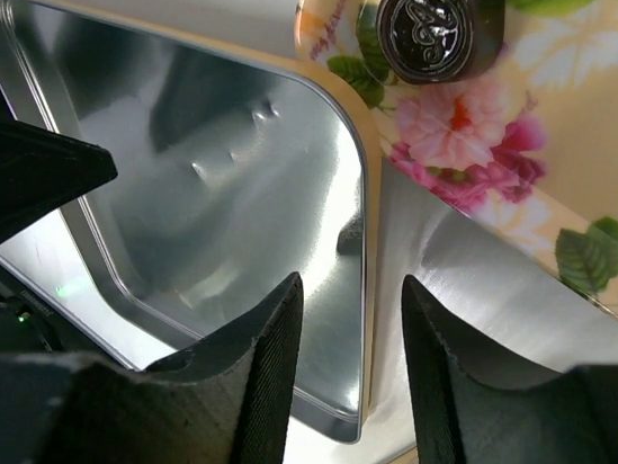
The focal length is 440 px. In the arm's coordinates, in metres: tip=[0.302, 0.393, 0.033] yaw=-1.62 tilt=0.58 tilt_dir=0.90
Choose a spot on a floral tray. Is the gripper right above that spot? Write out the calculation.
Floral tray: pixel (579, 150)
Where the gripper would land: (367, 264)
Gap right in the image: about 0.057 m
Gap up in the image: about 0.055 m
Image right, in the arm's axes = (cos(yaw), sin(yaw)) = (cos(-1.62), sin(-1.62)) = (-0.049, -0.999)
Image up, in the arm's axes = (-sin(yaw), cos(yaw)) = (0.999, -0.049)
Move = gap right * image right + gap up * image up = 0.057 * (-0.049, -0.999) + 0.055 * (0.999, -0.049) = (0.052, -0.060) m
New position = tip + move = (0.302, 0.393) + (0.052, -0.060) = (0.354, 0.333) m
Length of the move = sqrt(0.052^2 + (-0.060)^2) = 0.079 m
Lined up (within 0.02 m)? 0.079 >= 0.02, so no
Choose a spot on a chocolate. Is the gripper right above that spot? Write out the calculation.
Chocolate: pixel (441, 15)
Where the gripper would land: (367, 264)
Gap right in the image: about 0.025 m
Gap up in the image: about 0.083 m
Image right, in the arm's axes = (cos(yaw), sin(yaw)) = (cos(-1.62), sin(-1.62)) = (-0.049, -0.999)
Image up, in the arm's axes = (-sin(yaw), cos(yaw)) = (0.999, -0.049)
Move = gap right * image right + gap up * image up = 0.025 * (-0.049, -0.999) + 0.083 * (0.999, -0.049) = (0.082, -0.029) m
New position = tip + move = (0.302, 0.393) + (0.082, -0.029) = (0.384, 0.364) m
Length of the move = sqrt(0.082^2 + (-0.029)^2) = 0.087 m
Lined up (within 0.02 m)? 0.087 >= 0.02, so no
